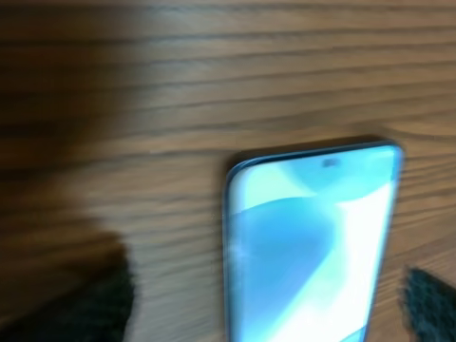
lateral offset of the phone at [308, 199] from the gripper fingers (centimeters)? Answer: right: 1.3cm
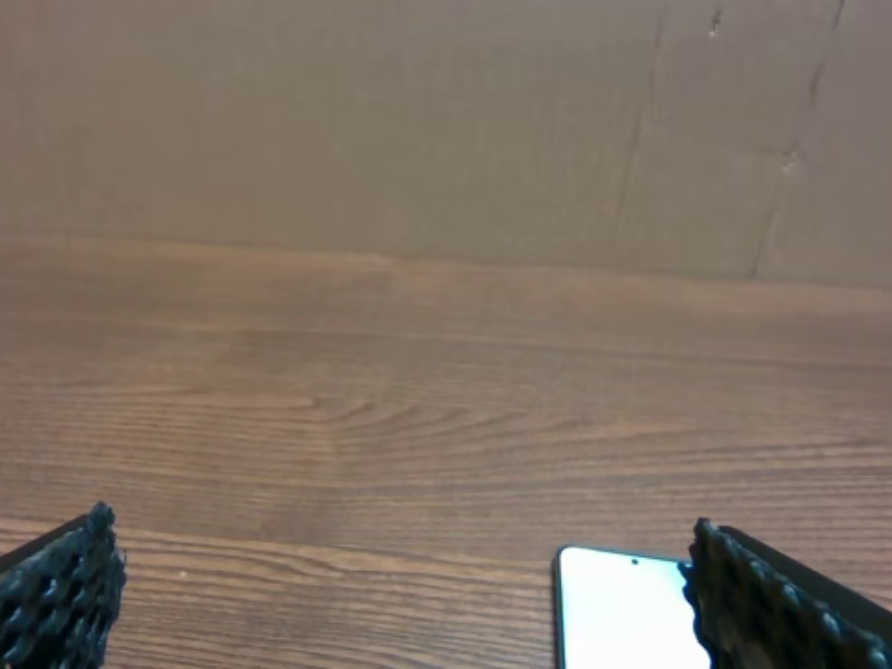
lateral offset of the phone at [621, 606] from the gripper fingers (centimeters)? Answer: right: 9.7cm
